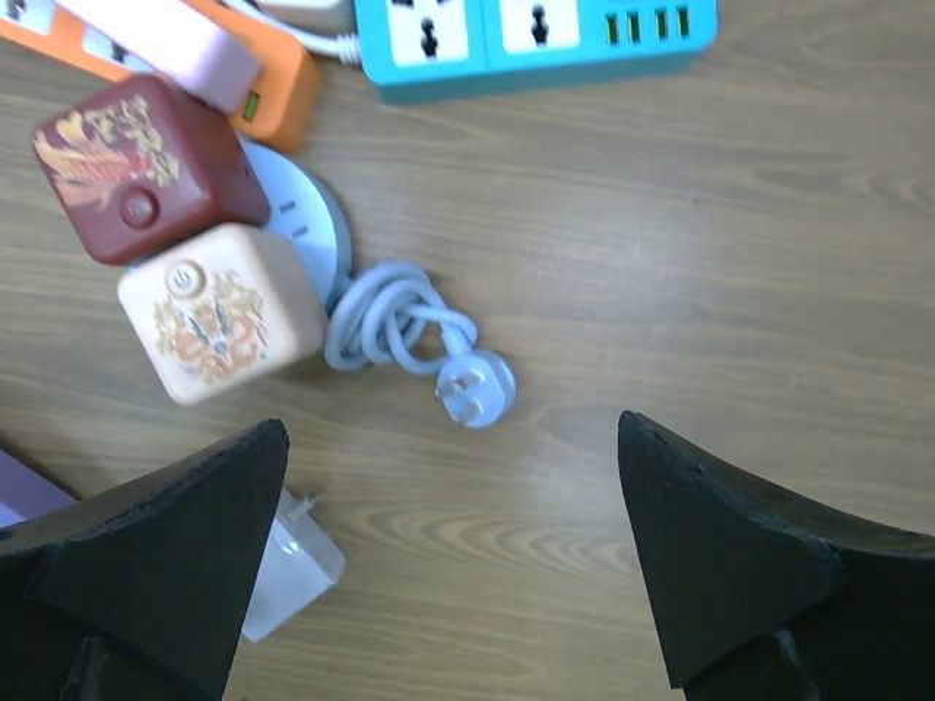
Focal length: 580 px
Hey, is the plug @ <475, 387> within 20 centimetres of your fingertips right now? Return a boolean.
True
